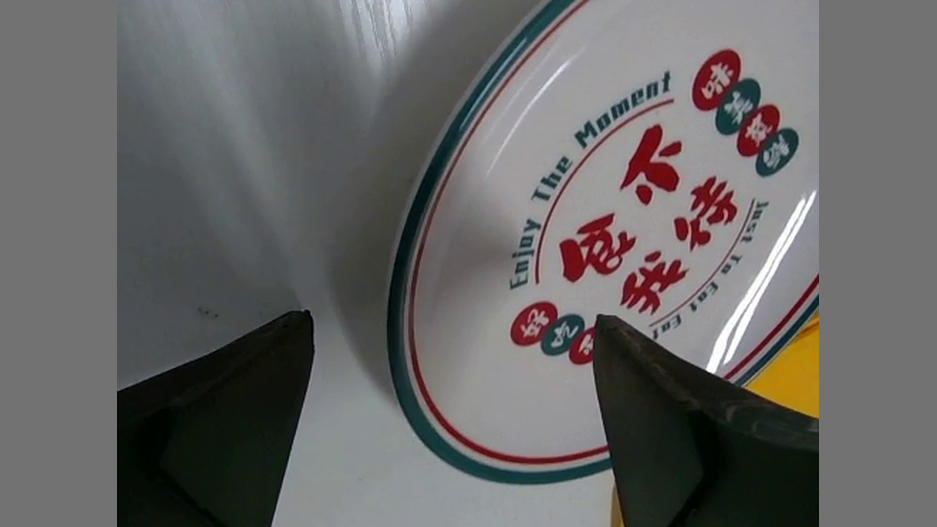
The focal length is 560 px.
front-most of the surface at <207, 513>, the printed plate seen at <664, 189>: The surface at <207, 513>
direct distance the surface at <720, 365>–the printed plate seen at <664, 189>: 10 cm
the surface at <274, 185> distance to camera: 13 cm
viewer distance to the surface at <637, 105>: 16 cm
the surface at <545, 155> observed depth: 16 cm
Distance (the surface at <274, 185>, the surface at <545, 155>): 7 cm
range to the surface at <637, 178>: 18 cm
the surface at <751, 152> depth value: 20 cm
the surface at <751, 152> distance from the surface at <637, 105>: 6 cm
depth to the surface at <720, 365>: 25 cm
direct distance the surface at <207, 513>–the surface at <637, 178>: 15 cm
